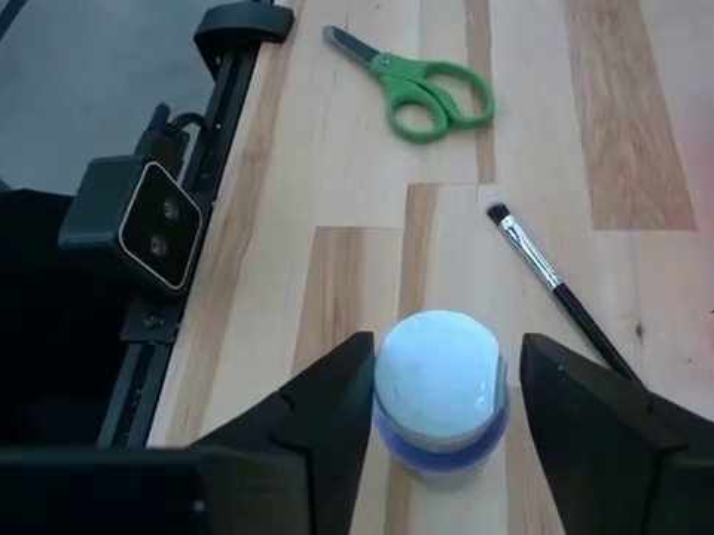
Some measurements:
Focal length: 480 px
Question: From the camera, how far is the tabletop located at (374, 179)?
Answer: It's about 24.6 centimetres away.

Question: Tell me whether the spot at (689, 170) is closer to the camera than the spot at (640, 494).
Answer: no

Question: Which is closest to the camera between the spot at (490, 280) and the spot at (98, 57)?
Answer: The spot at (490, 280) is in front.

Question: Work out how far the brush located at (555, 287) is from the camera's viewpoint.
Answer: The depth is 19.8 centimetres.

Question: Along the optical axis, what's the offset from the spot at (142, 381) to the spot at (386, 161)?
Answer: The gap is 3.6 centimetres.

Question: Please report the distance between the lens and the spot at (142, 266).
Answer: Estimated at 19.7 centimetres.

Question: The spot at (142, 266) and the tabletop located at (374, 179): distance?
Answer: Straight line: 11.3 centimetres.

